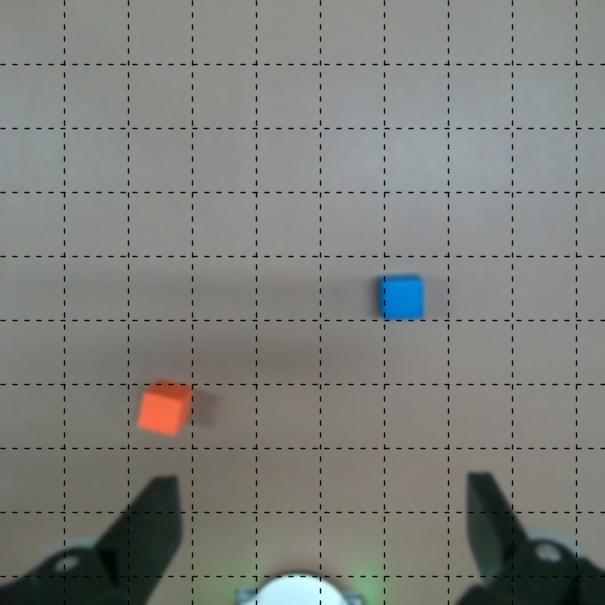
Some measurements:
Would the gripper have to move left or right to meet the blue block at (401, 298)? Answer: Right
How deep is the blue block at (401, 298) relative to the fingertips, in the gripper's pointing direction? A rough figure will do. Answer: ~43 centimeters
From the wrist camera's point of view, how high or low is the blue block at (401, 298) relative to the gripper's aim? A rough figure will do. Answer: Up: 2 centimeters
